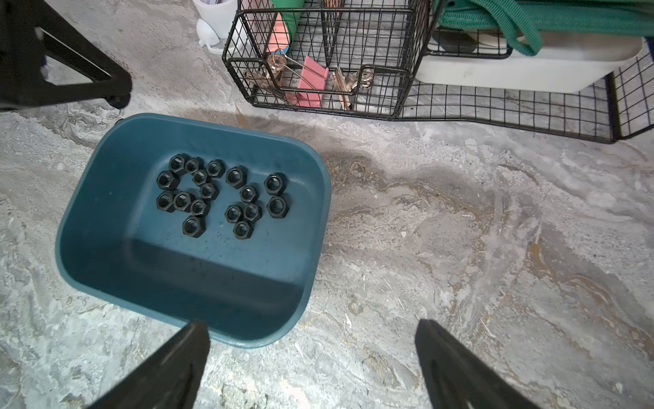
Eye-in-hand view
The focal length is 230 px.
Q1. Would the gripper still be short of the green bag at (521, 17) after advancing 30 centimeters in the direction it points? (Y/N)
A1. N

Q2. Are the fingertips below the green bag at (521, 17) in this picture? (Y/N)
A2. Y

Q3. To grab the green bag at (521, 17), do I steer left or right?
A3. right

